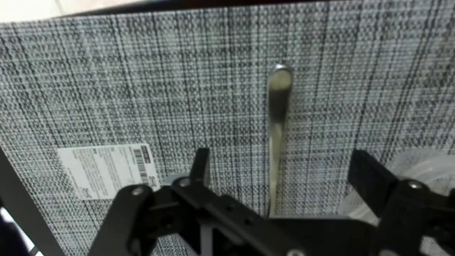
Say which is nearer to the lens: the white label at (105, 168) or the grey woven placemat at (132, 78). grey woven placemat
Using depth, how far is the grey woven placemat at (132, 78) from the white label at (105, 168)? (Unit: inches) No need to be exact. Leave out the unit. 3
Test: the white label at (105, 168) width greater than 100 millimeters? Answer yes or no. No
